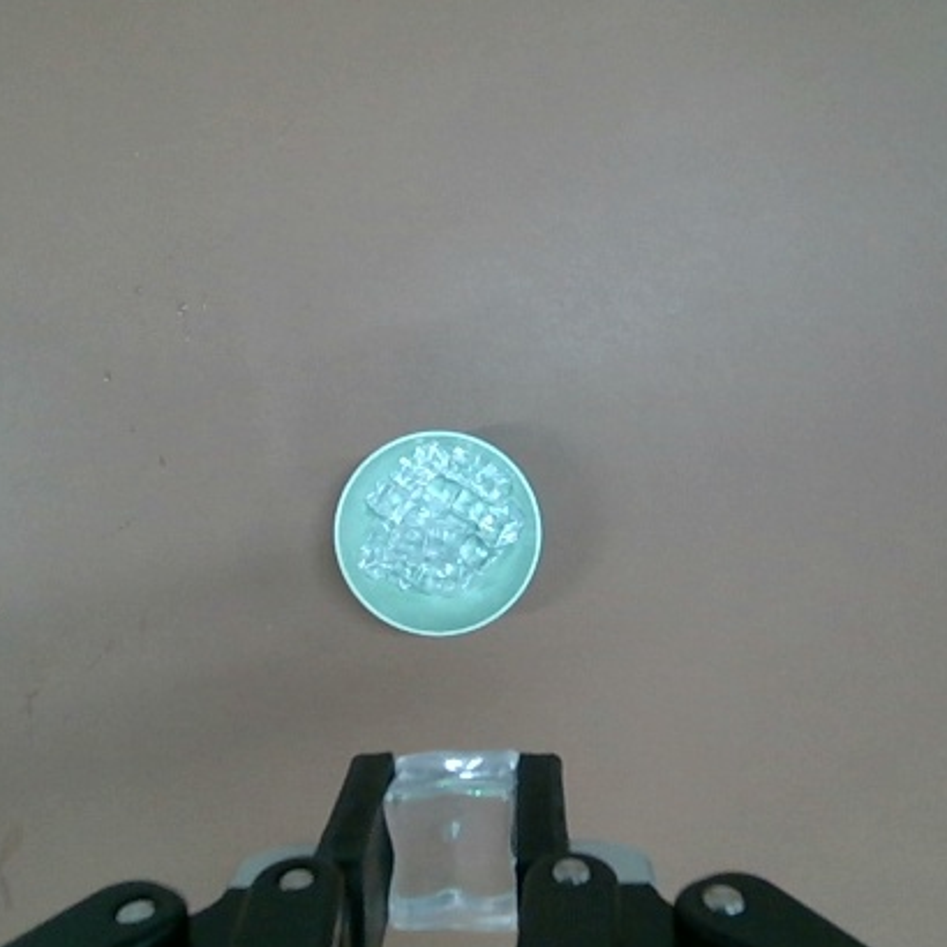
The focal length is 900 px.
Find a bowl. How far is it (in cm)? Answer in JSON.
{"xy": [423, 613], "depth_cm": 60.1}
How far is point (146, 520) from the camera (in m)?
0.62
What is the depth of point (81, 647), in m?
0.63
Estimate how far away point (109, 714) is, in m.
0.63
